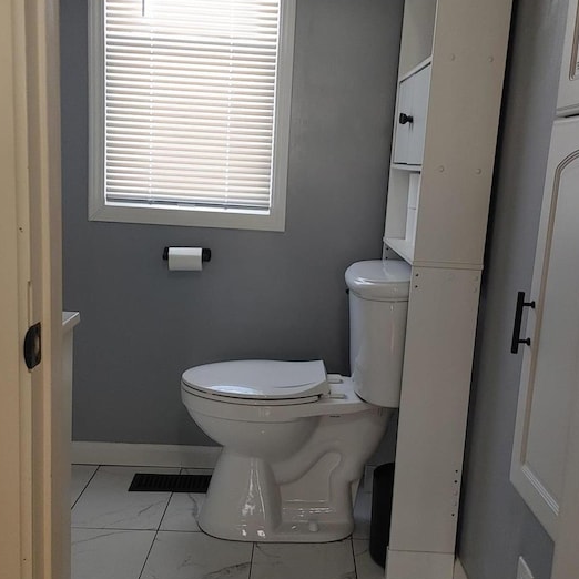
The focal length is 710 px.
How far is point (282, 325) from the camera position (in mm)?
2755

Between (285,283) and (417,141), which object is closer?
(417,141)

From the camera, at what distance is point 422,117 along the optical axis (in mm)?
2041

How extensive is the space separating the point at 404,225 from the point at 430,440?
2.87 feet

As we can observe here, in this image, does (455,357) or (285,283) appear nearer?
(455,357)

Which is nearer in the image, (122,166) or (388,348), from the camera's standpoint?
(388,348)

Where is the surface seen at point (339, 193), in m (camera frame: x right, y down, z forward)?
(0.19, -0.36, 2.67)

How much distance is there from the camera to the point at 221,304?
9.01 ft

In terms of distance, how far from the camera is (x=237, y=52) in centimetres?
261

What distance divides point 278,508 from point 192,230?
107cm

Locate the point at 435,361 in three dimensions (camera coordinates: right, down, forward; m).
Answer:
(0.42, 0.21, 2.03)

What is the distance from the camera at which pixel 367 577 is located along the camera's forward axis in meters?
2.17

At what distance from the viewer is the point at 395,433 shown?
2.78 meters

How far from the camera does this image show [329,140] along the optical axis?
104 inches

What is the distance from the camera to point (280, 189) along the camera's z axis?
2.68 m

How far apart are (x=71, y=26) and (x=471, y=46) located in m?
1.48

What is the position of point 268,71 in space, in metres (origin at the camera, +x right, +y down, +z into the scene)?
(-0.08, -0.81, 2.62)

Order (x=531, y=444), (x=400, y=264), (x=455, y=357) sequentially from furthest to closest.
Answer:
1. (x=400, y=264)
2. (x=455, y=357)
3. (x=531, y=444)

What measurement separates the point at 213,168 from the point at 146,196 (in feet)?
0.91

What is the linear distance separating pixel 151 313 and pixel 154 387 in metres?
0.30

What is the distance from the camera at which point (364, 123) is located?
2.63 metres

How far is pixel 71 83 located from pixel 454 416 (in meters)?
1.80

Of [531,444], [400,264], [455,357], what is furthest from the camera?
[400,264]
